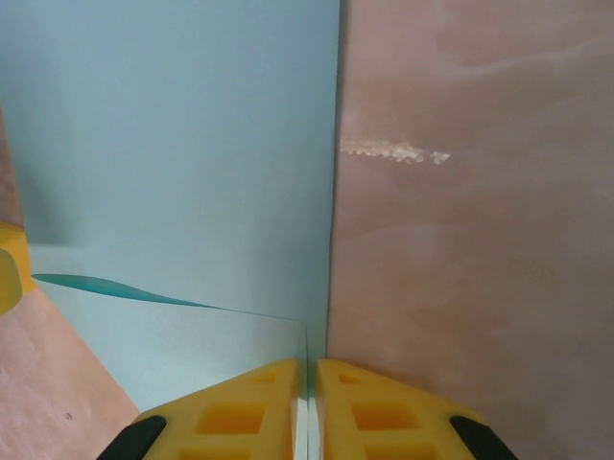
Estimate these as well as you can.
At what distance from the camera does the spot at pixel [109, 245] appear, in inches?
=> 4.4
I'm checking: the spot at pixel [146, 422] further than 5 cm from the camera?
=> Yes
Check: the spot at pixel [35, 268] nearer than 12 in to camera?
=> Yes
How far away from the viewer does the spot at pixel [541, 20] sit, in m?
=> 0.058
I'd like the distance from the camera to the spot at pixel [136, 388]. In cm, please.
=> 12.6
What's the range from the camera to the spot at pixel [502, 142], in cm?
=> 6.4
